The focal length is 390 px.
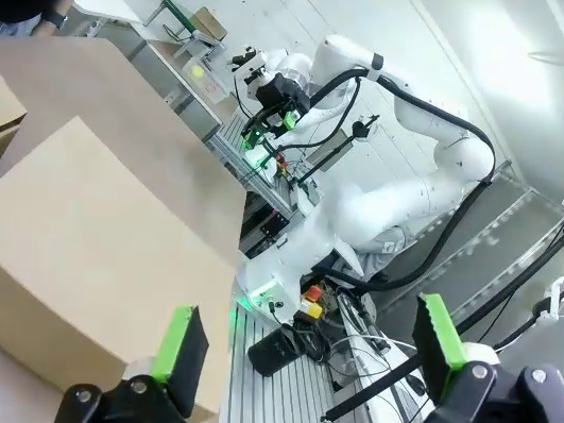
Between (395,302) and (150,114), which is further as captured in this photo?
(395,302)

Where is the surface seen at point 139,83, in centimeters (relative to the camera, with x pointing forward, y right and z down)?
(89.8, -36.5, -32.2)

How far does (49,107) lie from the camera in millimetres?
492

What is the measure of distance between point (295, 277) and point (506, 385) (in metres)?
0.89

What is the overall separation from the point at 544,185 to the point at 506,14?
74.17 inches

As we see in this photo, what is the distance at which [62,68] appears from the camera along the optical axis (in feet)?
1.92

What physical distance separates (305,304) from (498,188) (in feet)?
11.81

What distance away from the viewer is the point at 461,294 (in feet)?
10.45

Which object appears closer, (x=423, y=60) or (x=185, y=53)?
(x=185, y=53)

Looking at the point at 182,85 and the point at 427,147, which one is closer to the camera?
the point at 182,85

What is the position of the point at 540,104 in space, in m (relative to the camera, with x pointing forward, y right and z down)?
(2.524, 2.067, -0.859)

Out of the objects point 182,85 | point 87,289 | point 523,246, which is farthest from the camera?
point 523,246

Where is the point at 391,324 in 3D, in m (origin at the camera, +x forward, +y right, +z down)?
(3.412, 1.018, 1.068)

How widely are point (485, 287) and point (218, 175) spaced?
2.98 metres

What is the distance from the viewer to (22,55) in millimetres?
492

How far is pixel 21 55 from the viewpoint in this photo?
0.49 metres

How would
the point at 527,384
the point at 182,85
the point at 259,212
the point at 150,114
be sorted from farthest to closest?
the point at 259,212, the point at 182,85, the point at 150,114, the point at 527,384

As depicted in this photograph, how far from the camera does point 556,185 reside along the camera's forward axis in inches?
119.49

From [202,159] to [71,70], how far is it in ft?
1.30

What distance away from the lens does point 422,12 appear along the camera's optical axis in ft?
9.77

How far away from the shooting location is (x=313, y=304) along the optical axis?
1105 millimetres

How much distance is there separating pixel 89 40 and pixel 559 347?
125.05 inches

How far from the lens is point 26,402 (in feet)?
0.72
